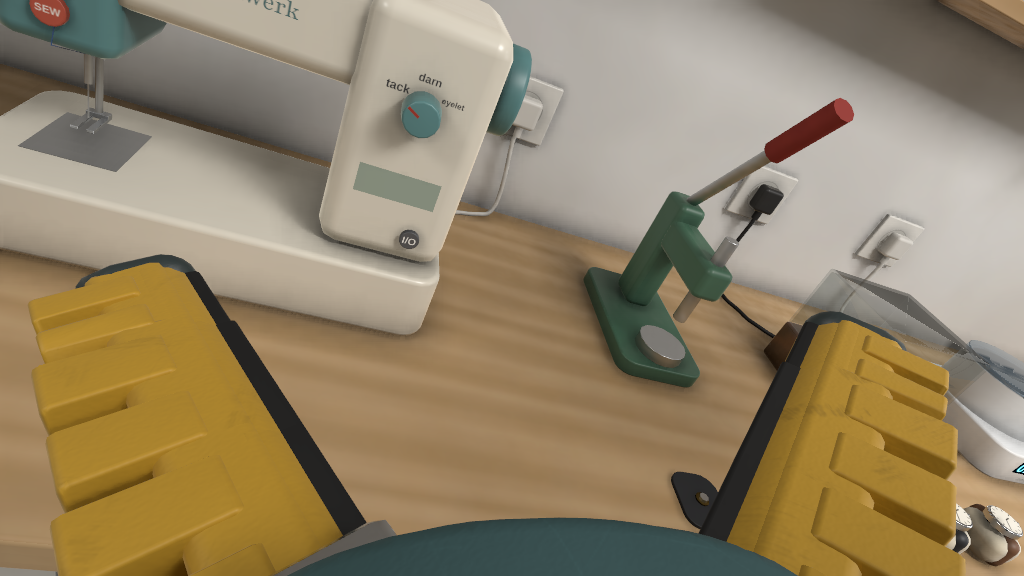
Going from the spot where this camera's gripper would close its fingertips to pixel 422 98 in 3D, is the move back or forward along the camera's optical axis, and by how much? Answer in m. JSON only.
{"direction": "forward", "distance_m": 0.320}

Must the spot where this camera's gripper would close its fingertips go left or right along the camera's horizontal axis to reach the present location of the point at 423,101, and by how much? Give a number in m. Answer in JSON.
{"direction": "left", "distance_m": 0.065}

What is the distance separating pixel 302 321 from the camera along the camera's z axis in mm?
533

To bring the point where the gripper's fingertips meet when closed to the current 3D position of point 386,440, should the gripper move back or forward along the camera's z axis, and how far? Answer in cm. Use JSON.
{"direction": "forward", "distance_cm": 34.4}

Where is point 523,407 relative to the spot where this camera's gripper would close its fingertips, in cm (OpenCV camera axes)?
(1.2, 10.2, 43.6)

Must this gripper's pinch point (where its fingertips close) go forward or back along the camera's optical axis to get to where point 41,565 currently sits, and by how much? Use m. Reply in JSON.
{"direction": "forward", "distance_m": 0.210}

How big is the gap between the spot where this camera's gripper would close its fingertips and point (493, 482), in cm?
38.0

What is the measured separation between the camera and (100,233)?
0.47m

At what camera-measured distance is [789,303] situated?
1.04 m

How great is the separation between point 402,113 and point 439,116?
0.03 m

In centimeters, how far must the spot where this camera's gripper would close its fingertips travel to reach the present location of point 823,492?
6.1

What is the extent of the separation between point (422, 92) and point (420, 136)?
33 millimetres

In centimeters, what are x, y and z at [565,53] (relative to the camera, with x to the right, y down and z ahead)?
(7.0, -30.7, 76.1)

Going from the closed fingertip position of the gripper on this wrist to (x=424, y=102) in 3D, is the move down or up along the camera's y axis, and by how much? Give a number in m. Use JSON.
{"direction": "up", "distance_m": 0.151}

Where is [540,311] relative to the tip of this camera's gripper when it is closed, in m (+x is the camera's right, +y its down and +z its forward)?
(0.035, 0.016, 0.584)

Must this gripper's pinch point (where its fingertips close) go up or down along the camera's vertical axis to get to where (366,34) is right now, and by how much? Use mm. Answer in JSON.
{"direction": "up", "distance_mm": 200}

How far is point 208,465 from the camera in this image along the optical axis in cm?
6.5

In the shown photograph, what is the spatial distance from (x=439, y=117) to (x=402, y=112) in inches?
1.10

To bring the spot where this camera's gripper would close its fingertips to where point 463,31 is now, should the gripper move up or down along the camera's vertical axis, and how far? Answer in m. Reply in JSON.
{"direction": "up", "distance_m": 0.203}

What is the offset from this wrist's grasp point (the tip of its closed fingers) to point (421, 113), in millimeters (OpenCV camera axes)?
(-68, -144, 320)
